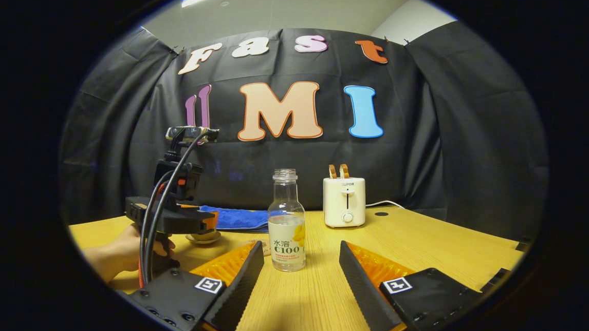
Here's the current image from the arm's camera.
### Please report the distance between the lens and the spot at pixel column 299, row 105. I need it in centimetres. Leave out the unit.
62.0

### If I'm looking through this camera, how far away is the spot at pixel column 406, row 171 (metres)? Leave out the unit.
0.651

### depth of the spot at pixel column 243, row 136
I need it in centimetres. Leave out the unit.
63.6

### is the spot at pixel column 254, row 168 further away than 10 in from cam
yes

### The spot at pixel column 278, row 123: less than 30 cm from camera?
no

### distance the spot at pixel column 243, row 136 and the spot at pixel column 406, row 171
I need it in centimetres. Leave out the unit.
81.4

